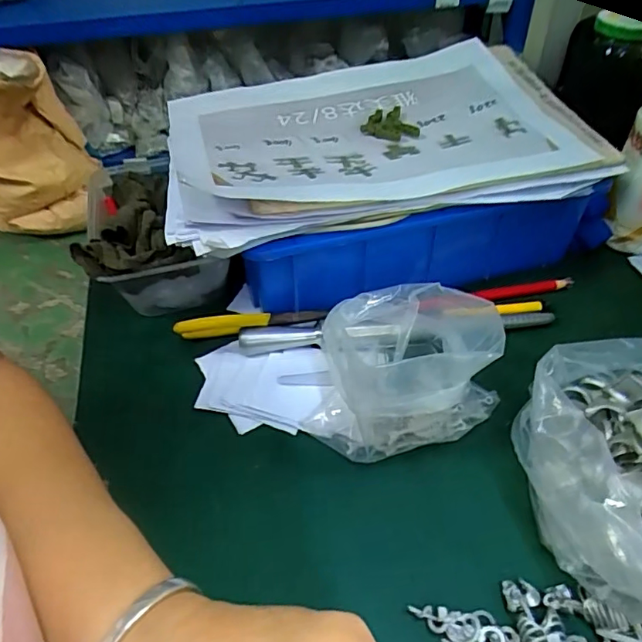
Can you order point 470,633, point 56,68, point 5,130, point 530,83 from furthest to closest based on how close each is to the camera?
point 56,68 → point 5,130 → point 530,83 → point 470,633

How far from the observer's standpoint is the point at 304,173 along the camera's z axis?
36.2cm

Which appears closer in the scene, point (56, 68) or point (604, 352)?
point (604, 352)

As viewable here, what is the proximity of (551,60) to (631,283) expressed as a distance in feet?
0.689

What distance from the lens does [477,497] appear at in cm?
31.5

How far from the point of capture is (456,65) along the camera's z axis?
468 millimetres

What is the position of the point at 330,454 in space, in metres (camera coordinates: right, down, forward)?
(0.006, 0.085, 0.329)

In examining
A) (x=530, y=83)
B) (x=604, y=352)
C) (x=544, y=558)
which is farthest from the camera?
(x=530, y=83)

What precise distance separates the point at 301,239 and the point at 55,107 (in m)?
2.099

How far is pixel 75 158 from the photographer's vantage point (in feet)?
6.342

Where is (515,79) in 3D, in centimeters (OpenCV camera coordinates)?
(16.8, -20.7, 44.5)

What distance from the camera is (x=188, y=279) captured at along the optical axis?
1.319ft

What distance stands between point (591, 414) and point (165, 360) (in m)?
0.288

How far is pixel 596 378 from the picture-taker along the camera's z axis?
32.1cm

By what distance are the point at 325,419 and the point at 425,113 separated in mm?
265

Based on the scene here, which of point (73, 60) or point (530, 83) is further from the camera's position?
point (73, 60)

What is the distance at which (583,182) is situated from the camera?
361 mm

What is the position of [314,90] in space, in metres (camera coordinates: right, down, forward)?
(-0.006, -0.206, 0.462)

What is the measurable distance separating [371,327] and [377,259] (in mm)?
75

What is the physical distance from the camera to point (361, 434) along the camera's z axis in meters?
0.334

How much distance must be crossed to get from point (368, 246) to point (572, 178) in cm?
14.9

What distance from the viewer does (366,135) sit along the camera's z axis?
404mm
